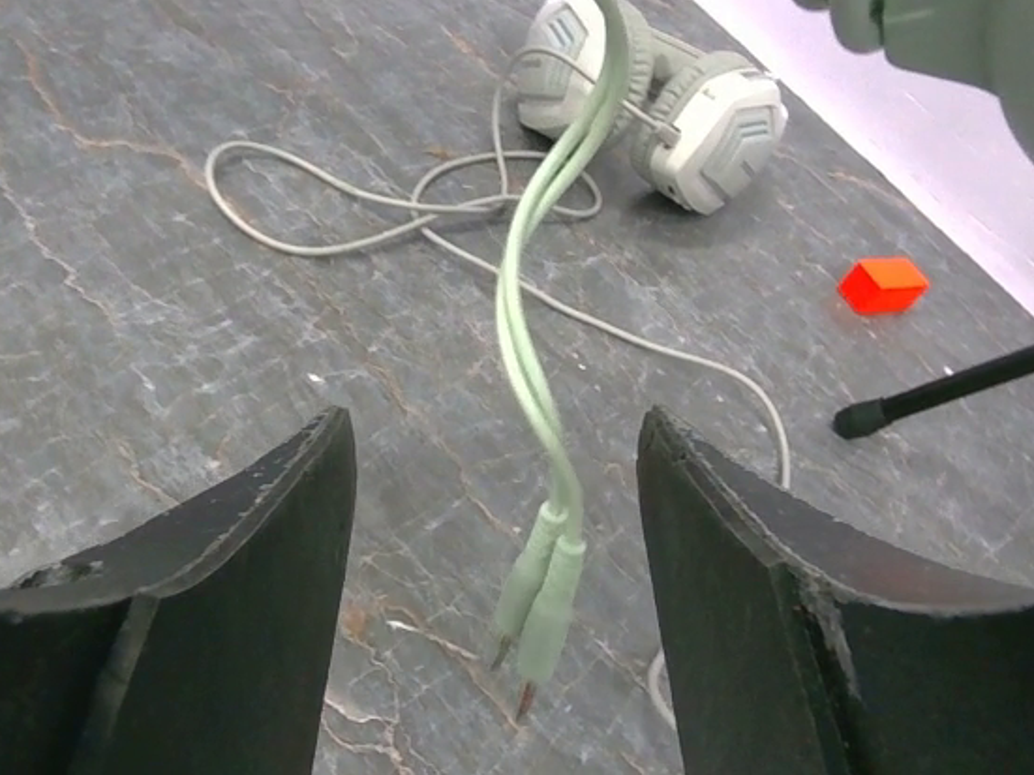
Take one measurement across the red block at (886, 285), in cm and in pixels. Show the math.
Actual size ≈ 5.6 cm
Edge pixels: (839, 289), (927, 283)
Size in the image = √((927 - 839)² + (289 - 283)²) = 88 px
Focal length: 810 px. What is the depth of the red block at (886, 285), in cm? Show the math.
Distance from the camera = focal length × actual size / size in the image = 810 × 5.6 / 88 = 51.5 cm
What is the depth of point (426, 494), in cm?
32.3
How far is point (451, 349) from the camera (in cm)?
38.0
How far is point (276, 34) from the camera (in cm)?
51.4
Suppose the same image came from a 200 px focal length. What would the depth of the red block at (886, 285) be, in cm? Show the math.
Distance from the camera = focal length × actual size / size in the image = 200 × 5.6 / 88 = 12.7 cm
